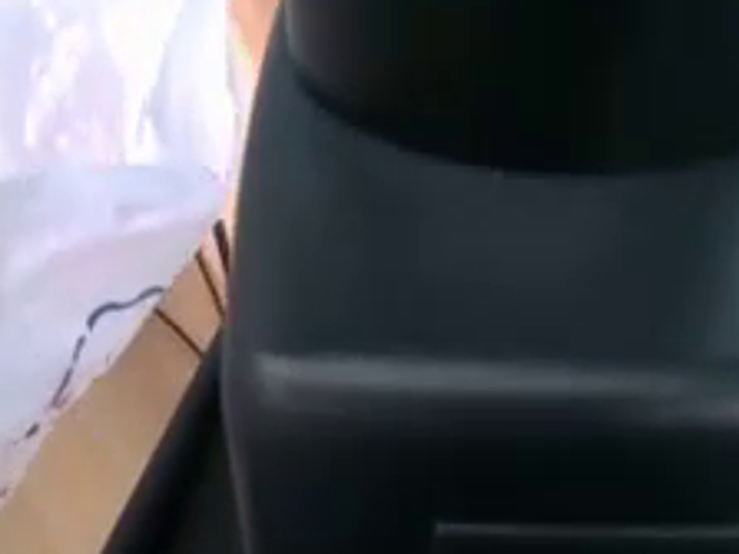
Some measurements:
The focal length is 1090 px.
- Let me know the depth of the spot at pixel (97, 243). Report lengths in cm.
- About 17.5 cm
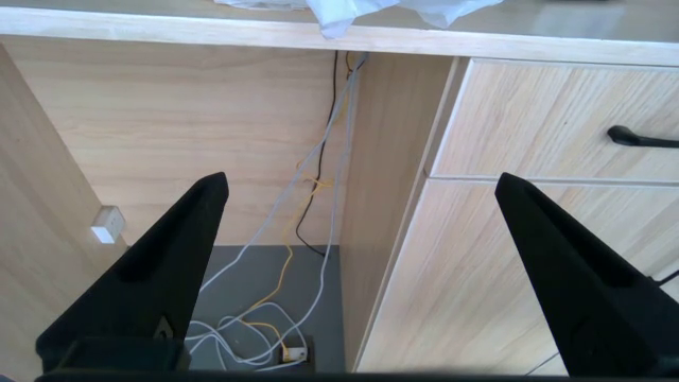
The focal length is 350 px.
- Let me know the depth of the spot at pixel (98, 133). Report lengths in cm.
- About 80.5 cm
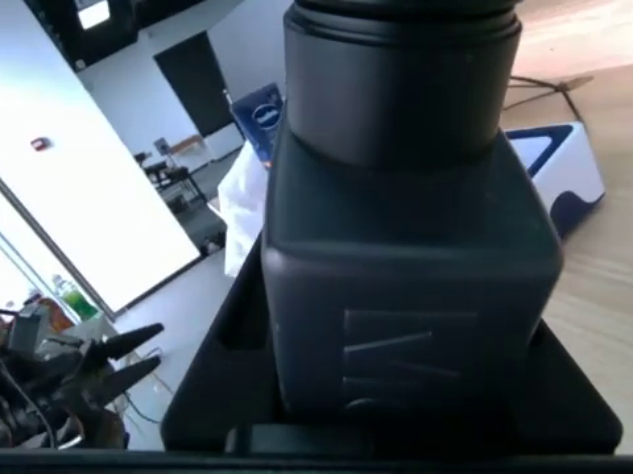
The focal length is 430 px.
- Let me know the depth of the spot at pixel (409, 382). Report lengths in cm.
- About 6.5 cm
